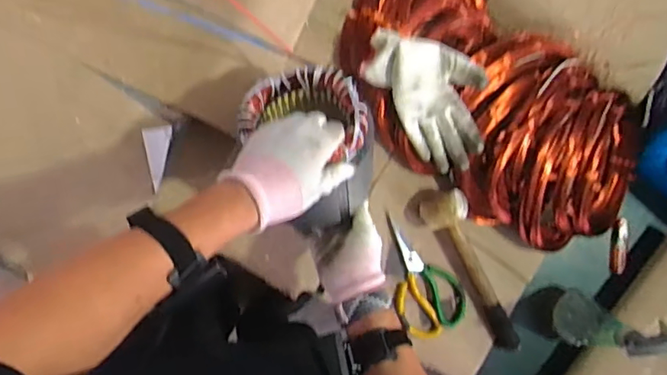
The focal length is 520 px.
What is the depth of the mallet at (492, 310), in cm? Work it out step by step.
Edges: (429, 198), (519, 348)
True span ~ 25.2 cm
Apparent span = sqrt((519 - 429)**2 + (348 - 198)**2) = 175 px
Distance from the camera = focal length * true span / apparent span = 520 * 25.2 / 175 = 74.9 cm
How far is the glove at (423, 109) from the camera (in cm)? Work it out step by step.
Edges: (373, 34), (469, 166)
True span ~ 22.1 cm
Apparent span = sqrt((469 - 373)**2 + (166 - 34)**2) = 163 px
Distance from the camera = focal length * true span / apparent span = 520 * 22.1 / 163 = 70.5 cm
